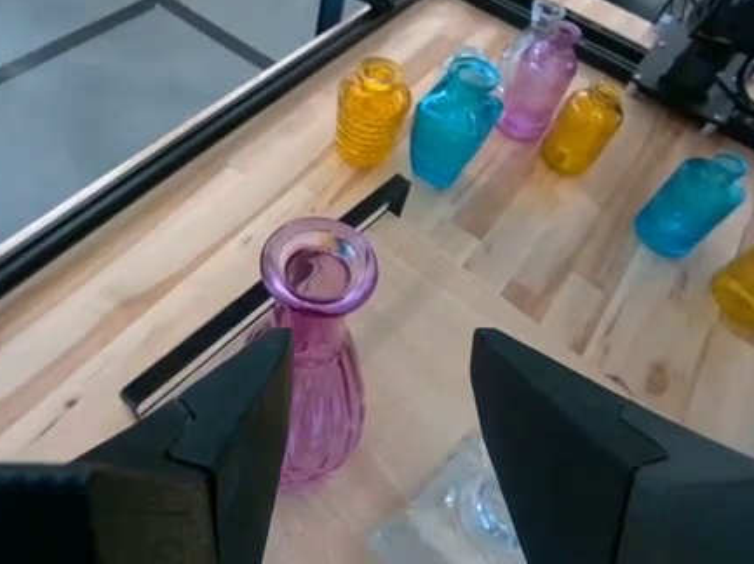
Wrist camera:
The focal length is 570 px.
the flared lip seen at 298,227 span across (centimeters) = 3.4
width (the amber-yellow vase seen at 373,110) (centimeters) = 6.6
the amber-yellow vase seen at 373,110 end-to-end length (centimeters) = 10.9
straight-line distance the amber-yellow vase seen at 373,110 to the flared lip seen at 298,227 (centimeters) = 38.9
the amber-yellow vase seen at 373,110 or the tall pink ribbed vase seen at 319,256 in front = tall pink ribbed vase
